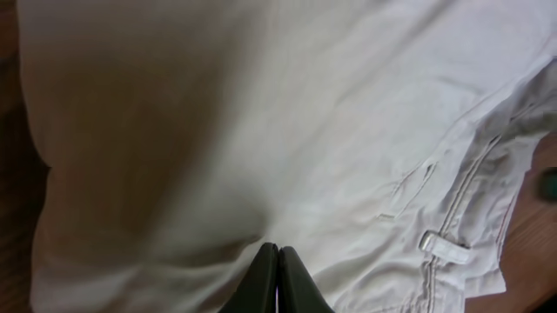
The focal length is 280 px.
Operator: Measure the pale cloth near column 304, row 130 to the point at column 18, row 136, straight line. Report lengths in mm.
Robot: They're about 99 millimetres apart.
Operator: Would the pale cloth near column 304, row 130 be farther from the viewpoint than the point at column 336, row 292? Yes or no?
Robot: No
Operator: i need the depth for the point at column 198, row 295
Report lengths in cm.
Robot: Its depth is about 11.5 centimetres.
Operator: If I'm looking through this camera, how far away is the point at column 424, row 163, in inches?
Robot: Around 6.2 inches.
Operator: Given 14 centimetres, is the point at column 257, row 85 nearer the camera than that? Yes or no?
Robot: Yes
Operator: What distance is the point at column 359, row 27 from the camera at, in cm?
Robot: That's 12.0 centimetres.
